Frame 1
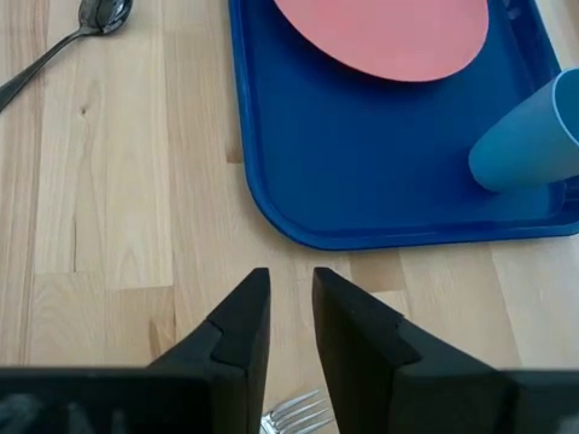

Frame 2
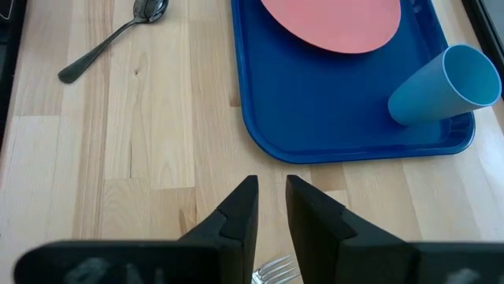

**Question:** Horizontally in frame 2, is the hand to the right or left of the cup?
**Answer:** left

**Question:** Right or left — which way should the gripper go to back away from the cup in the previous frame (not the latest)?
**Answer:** left

